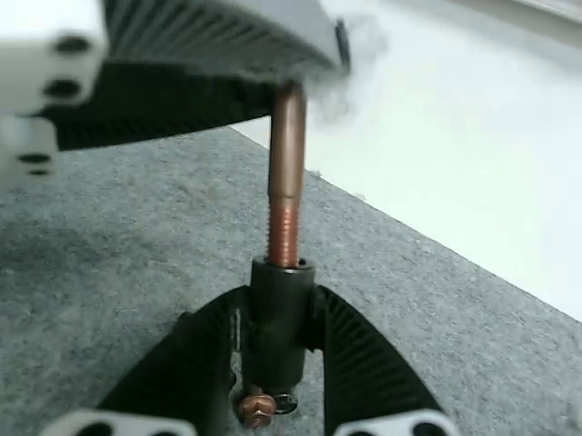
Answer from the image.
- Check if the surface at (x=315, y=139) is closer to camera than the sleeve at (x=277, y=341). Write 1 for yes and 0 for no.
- 0
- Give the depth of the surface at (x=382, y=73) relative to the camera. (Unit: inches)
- about 17.1 inches
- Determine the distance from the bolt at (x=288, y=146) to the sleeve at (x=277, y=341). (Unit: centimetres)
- about 5.3 centimetres
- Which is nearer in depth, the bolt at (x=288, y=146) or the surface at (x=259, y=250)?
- the bolt at (x=288, y=146)
